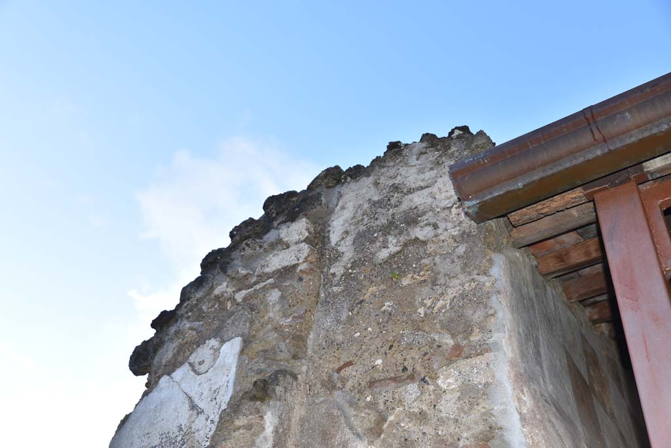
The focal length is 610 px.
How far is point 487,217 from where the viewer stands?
7.06 feet

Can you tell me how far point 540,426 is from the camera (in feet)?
5.79

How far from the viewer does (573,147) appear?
1.90 m

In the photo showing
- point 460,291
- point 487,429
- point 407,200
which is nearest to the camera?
point 487,429

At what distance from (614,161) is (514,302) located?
558mm

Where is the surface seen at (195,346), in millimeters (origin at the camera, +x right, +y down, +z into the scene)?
(-588, 514, 2574)

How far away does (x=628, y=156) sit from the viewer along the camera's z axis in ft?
6.14

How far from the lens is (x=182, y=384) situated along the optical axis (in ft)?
7.95

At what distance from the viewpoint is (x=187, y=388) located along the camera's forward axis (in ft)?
7.84

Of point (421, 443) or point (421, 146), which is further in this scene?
point (421, 146)

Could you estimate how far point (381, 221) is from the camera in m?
2.49

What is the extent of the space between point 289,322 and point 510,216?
0.93m

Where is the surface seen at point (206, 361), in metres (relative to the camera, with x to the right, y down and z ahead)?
(-0.52, 0.55, 2.46)

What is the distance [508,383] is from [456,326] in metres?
0.26

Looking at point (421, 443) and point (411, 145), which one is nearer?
point (421, 443)

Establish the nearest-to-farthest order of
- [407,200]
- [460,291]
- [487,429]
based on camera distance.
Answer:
[487,429], [460,291], [407,200]

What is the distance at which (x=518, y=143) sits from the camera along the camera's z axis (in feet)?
6.57

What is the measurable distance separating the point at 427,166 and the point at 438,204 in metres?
0.25

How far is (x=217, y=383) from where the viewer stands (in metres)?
2.31

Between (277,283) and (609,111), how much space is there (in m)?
1.41

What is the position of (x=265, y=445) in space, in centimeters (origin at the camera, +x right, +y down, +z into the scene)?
(-24, 74, 205)

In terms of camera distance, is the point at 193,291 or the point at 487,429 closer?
the point at 487,429

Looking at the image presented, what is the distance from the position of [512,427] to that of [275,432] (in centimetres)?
79
